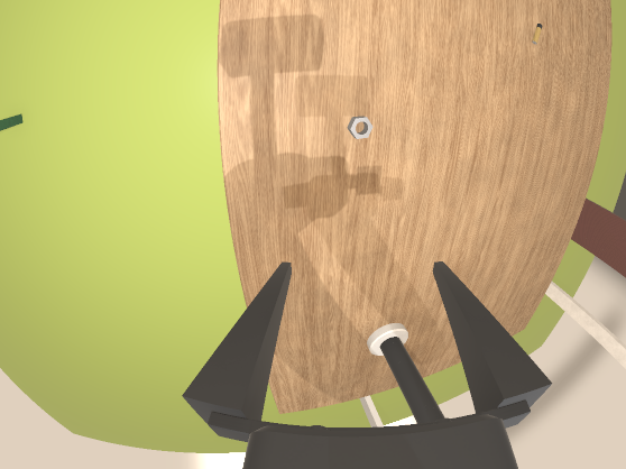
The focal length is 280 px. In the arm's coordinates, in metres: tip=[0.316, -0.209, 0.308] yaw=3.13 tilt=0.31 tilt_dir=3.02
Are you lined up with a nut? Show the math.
Nut: at (364, 131)
Going straight down, the gripper lands at: (302, 162)
Gap right in the image ≈ 0.077 m
Gap up in the image ≈ 0.035 m
Image right, in the arm's axes = (cos(yaw), sin(yaw)) = (cos(3.13), sin(3.13)) = (-1.000, 0.012)
Image up, in the arm's axes = (-sin(yaw), cos(yaw)) = (-0.012, -1.000)
Move = gap right × image right + gap up × image up = 0.077 × (-1.000, 0.012) + 0.035 × (-0.012, -1.000) = (-0.077, -0.034) m
Goal = tip + move = (0.316, -0.209) + (-0.077, -0.034) = (0.239, -0.243) m
Distance to move = √((-0.077)² + (-0.034)²) = 0.084 m
Lined up (within 0.02 m)? 0.084 ≥ 0.02, so no
